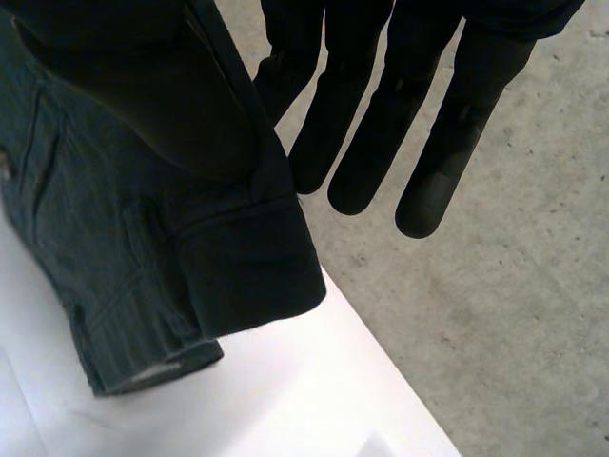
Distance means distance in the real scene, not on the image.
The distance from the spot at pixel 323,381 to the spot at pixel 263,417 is 126 mm.
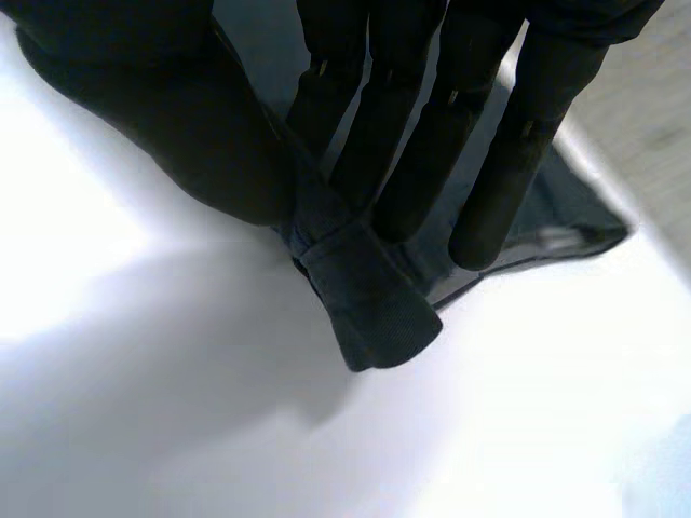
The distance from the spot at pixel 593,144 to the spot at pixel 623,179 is 60 mm.
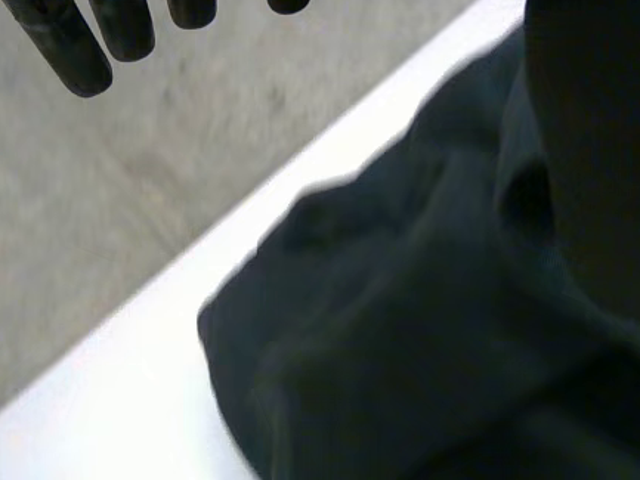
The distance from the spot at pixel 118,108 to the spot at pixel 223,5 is 174 mm.
